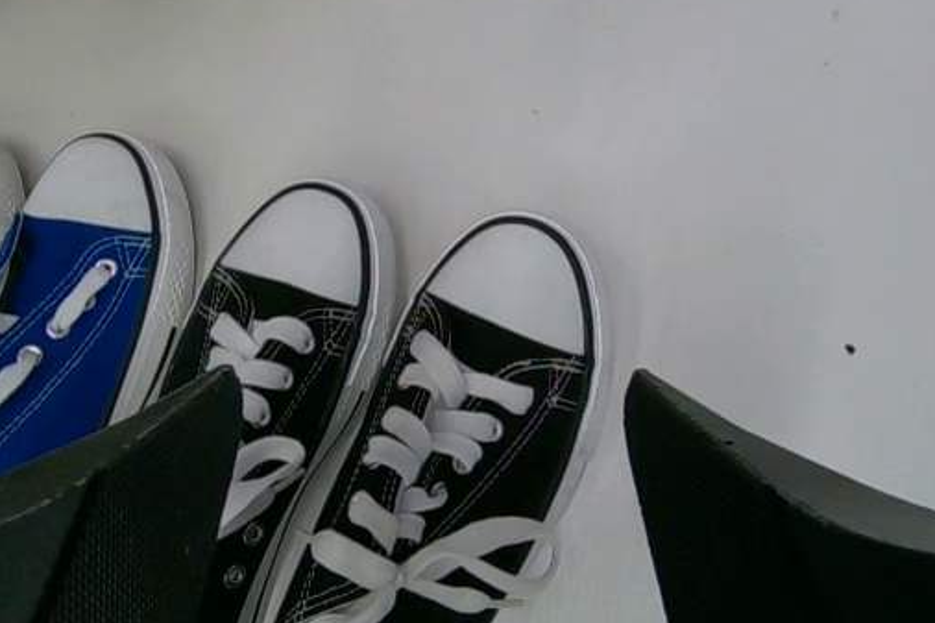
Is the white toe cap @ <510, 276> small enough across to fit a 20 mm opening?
no
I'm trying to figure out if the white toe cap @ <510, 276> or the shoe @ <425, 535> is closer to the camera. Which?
The shoe, it seems.
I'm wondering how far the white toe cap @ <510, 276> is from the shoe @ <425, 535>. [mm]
The distance is about 104 mm.
